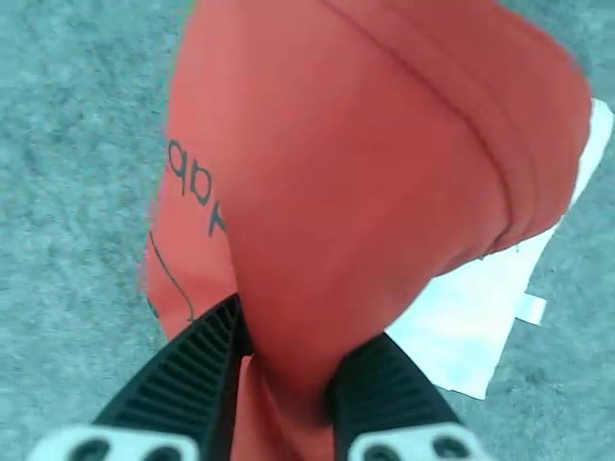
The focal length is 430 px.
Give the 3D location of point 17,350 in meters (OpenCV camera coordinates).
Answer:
(-0.178, 0.071, 0.258)

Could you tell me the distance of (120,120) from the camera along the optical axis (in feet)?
0.78

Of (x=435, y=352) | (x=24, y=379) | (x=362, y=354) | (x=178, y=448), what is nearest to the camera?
(x=178, y=448)

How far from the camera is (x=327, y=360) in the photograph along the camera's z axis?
0.11 m

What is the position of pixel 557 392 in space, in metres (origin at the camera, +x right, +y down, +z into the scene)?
(0.155, 0.104, 0.279)

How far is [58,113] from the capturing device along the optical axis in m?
0.23

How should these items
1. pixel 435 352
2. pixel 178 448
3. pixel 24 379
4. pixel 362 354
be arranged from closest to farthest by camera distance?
pixel 178 448 < pixel 362 354 < pixel 435 352 < pixel 24 379

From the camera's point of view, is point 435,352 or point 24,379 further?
point 24,379

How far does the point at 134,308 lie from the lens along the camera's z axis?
0.26 m

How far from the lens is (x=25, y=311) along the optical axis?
0.25 metres

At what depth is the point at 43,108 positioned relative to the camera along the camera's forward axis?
23.4 centimetres

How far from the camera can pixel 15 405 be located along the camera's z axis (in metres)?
0.26

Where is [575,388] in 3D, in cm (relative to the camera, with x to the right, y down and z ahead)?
(16.6, 10.1, 28.0)

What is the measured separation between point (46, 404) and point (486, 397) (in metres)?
0.27

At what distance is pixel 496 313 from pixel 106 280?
216 millimetres

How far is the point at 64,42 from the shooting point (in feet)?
0.75

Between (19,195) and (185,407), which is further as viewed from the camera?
(19,195)

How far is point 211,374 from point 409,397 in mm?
42

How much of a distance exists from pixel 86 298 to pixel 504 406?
26.6 cm

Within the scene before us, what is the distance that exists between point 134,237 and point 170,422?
188 mm

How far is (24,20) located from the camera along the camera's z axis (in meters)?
0.23

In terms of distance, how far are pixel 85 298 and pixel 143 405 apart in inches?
7.82

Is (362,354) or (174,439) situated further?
(362,354)
